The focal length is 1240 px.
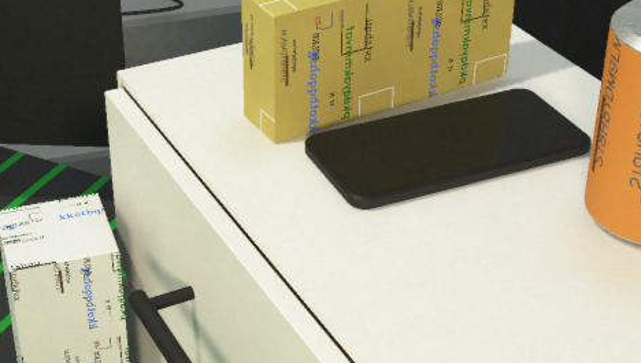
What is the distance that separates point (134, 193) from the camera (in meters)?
0.770

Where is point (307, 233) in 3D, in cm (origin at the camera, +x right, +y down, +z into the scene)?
(-0.7, 2.7, 63.6)

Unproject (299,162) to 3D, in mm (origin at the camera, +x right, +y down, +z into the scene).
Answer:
(-12, -11, 693)

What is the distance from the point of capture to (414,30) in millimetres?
723

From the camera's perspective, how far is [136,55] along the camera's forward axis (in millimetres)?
2202

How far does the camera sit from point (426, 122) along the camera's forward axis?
715 millimetres

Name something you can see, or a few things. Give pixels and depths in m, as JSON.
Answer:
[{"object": "phone", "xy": [444, 147], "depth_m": 0.693}, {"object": "box", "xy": [375, 34], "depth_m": 0.709}]

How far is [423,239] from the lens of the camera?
0.634m

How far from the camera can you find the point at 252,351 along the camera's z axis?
25.42 inches

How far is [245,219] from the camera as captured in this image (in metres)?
0.645

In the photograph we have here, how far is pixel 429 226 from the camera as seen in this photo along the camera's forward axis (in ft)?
2.109
